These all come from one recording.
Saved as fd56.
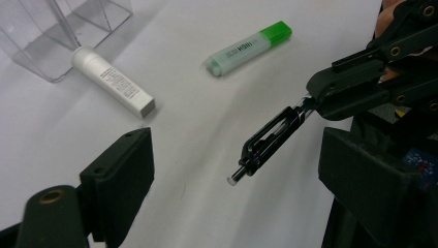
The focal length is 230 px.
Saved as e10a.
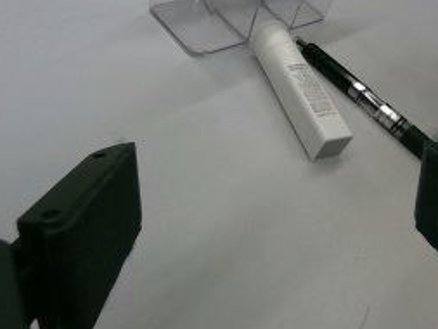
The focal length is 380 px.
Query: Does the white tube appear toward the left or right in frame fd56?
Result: Left.
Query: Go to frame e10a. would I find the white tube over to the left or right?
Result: Right.
